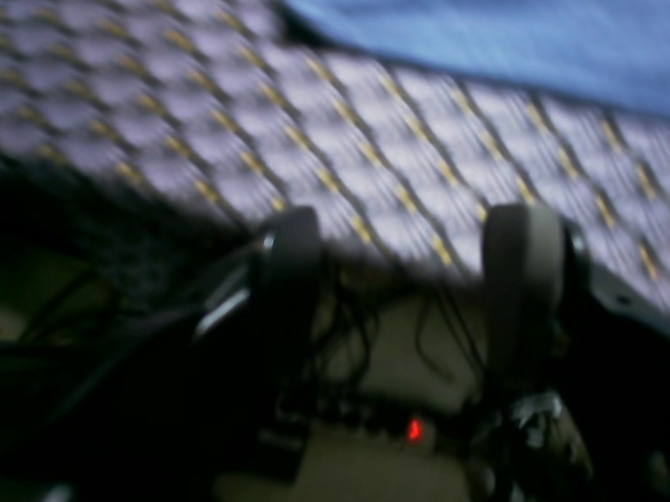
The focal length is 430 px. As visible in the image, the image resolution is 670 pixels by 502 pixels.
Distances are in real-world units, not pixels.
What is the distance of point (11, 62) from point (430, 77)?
0.235m

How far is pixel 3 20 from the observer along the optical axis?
0.283m

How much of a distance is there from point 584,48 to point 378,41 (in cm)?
11.3

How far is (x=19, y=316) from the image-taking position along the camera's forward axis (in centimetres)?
28.4

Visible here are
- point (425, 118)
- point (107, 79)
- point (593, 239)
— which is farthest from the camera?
point (107, 79)

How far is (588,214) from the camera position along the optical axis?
7.46 inches

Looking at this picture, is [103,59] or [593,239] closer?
[593,239]

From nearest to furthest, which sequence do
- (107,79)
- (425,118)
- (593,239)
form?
1. (593,239)
2. (425,118)
3. (107,79)

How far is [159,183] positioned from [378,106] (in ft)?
0.384

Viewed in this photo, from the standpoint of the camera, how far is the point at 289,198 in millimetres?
217

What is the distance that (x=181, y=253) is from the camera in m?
0.240

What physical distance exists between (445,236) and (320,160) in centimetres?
7.4

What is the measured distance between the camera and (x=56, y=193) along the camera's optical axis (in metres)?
0.245

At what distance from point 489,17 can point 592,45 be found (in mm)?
59

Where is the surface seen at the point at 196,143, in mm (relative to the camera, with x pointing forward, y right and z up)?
(236, -69, 55)

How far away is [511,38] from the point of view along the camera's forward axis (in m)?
0.224

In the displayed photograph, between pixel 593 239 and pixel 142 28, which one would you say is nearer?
pixel 593 239

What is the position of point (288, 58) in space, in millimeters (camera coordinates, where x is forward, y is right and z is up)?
(244, -24, 106)

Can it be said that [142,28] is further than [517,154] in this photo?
Yes

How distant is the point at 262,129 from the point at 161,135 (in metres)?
0.053

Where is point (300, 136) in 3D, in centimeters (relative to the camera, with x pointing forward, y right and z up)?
(22.7, -1.6, 5.9)

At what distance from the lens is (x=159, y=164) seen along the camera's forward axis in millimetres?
234

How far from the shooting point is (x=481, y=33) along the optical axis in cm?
22.8
